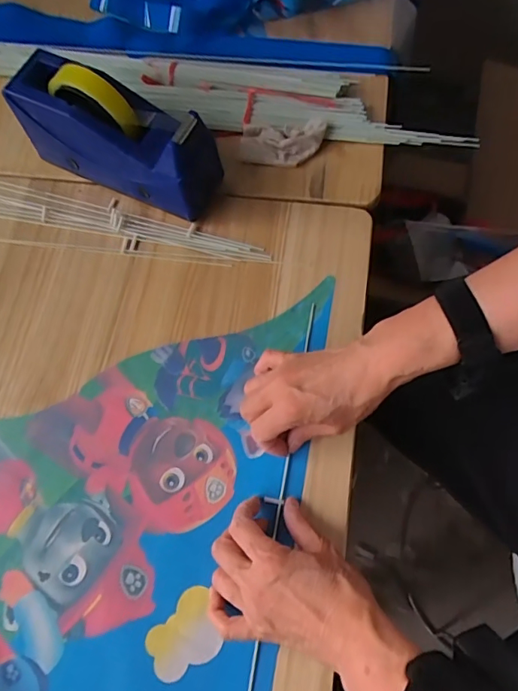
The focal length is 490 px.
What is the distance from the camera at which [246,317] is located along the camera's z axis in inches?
19.52

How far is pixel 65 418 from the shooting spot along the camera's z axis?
450 millimetres

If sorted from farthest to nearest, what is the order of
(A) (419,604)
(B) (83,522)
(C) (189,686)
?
1. (A) (419,604)
2. (B) (83,522)
3. (C) (189,686)

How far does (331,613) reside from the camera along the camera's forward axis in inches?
12.67

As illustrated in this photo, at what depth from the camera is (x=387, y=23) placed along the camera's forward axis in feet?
2.162

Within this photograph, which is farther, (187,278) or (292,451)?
(187,278)

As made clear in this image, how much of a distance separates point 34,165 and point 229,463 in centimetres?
40.6

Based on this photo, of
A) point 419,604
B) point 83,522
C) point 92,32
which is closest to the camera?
point 83,522

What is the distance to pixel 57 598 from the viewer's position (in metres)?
0.399

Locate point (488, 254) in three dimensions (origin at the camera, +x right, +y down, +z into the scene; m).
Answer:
(0.311, -0.123, 0.661)

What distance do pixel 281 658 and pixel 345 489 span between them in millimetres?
140

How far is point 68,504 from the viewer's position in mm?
423

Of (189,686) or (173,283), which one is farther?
(173,283)

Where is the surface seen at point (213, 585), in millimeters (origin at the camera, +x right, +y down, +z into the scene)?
(-35, 187, 376)

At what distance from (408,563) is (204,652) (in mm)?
586

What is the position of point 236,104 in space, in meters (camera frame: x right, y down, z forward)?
(-0.026, -0.274, 0.555)

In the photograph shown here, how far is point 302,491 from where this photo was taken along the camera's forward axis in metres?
0.418

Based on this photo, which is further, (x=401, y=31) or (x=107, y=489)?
(x=401, y=31)

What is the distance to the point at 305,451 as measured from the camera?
0.425m

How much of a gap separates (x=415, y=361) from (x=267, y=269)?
204 millimetres

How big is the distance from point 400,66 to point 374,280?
0.265m

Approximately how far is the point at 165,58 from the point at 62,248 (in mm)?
271

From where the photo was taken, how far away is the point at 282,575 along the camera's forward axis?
0.335 m
